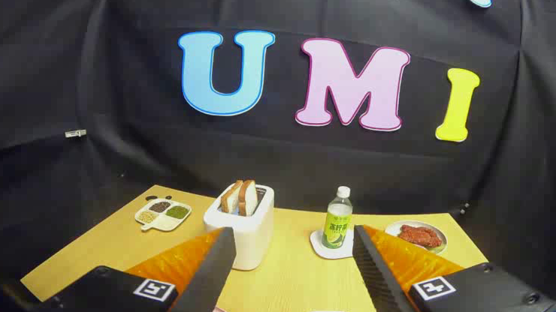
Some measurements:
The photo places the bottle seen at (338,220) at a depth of 562 millimetres.
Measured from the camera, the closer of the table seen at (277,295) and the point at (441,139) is the table seen at (277,295).
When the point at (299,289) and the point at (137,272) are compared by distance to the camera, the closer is the point at (137,272).
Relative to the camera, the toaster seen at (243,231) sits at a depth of 482 millimetres.
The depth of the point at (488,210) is 708 millimetres.
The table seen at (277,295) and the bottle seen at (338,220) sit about 250 millimetres from each other.
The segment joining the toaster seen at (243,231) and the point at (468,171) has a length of 836 millimetres.
